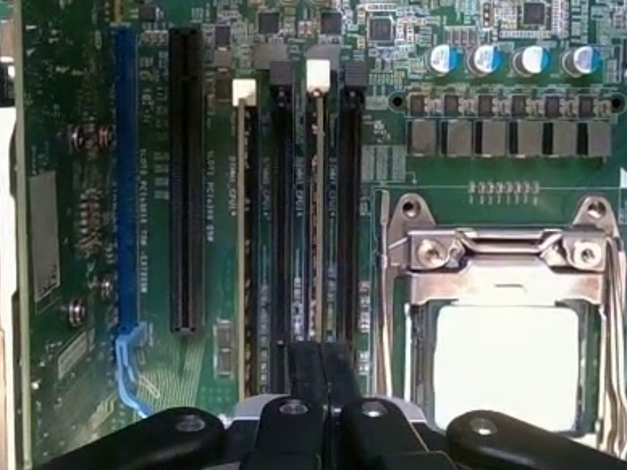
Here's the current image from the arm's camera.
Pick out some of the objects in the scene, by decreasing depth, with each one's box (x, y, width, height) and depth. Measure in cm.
1. black RAM slot: [168, 27, 37, 307]; 19.1 cm
2. cylindrical capacitor: [425, 44, 36, 32]; 18.5 cm
3. cylindrical capacitor: [467, 44, 34, 32]; 18.5 cm
4. cylindrical capacitor: [512, 45, 37, 33]; 18.3 cm
5. cylindrical capacitor: [562, 45, 39, 33]; 18.2 cm

